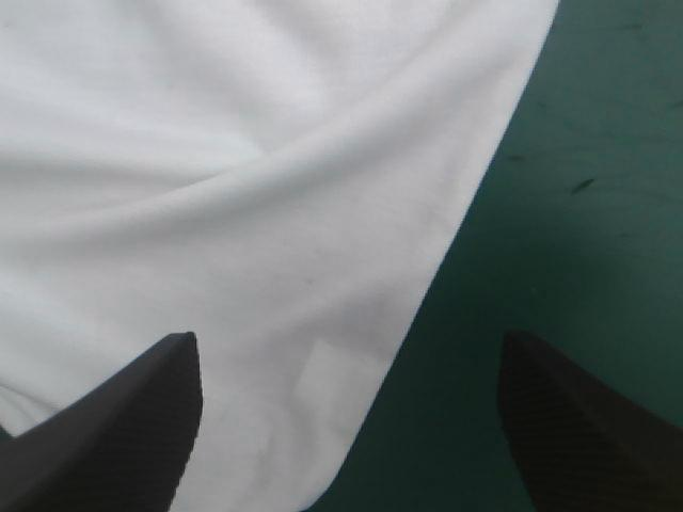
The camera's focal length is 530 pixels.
**Question:** Compute the depth of the T-shirt seen at (213, 161) in camera coordinates. I need it in m.
**Answer:** 0.160 meters from the camera.

**Question:** How far off is pixel (390, 20) from pixel (647, 354) (m)?
**Answer:** roughly 0.115 meters

**Question:** Tell me the distance from the viewpoint to pixel (647, 354). I need it in m.
**Answer:** I'd say 0.146 meters.

**Question:** From where this photo was taken, how far away is pixel (86, 60) (m)?
**Answer:** About 0.163 meters from the camera.

**Question:** What's the z-distance of pixel (604, 413) from the camera (m)?
**Answer:** About 0.084 meters from the camera.

**Question:** What distance is pixel (140, 222) from the camera at (m)?
**Answer:** About 0.170 meters from the camera.

